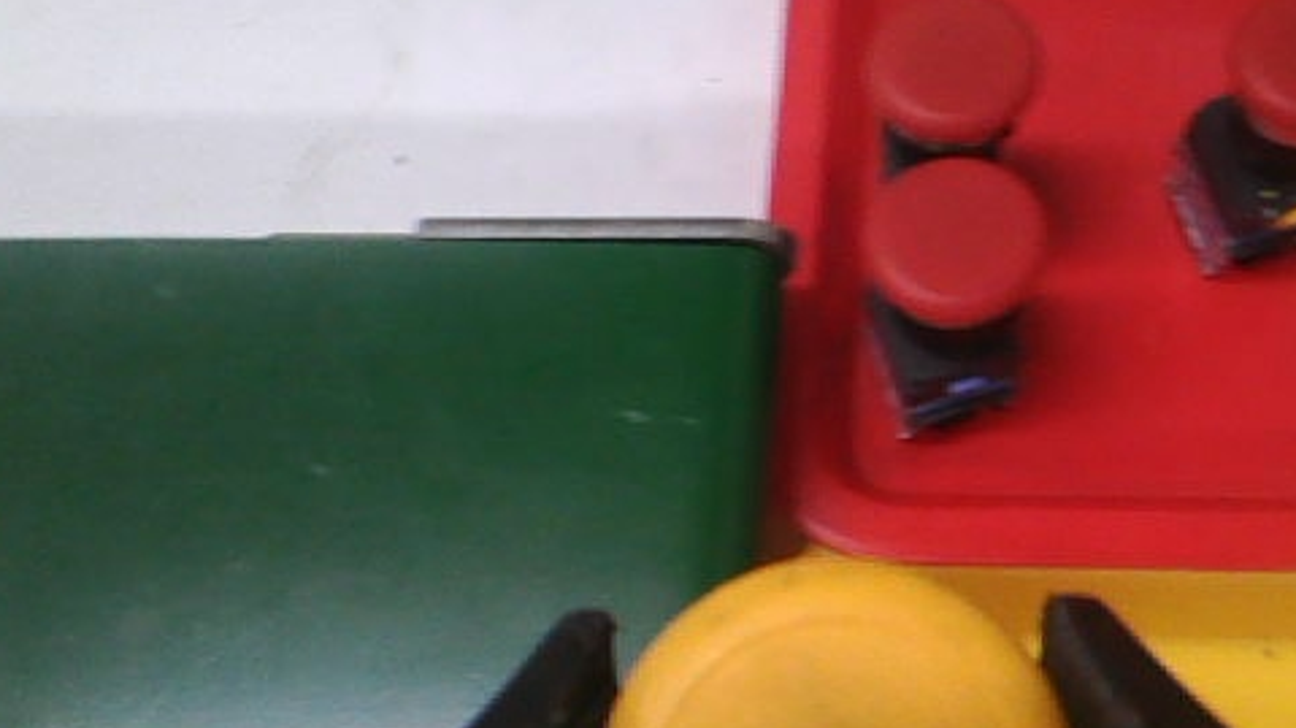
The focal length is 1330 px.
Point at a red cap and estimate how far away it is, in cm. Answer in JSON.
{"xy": [953, 225], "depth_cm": 27.2}
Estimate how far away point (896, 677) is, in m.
0.097
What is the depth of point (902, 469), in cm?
32.9
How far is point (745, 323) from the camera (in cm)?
27.7
